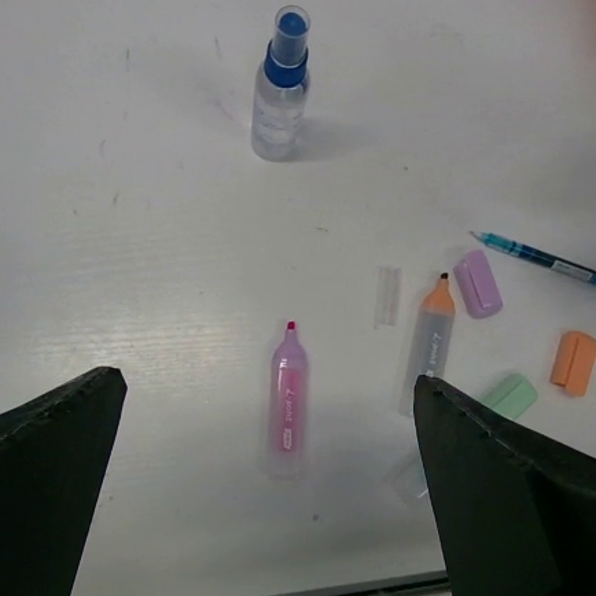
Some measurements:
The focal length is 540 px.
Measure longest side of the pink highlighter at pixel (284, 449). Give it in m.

It's about 0.102 meters long.

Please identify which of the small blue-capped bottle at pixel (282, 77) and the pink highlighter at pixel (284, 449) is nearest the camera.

Looks like the small blue-capped bottle.

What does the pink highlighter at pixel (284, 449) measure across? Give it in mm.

Roughly 23 millimeters.

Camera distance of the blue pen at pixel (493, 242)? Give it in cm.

It's about 38.6 centimeters away.

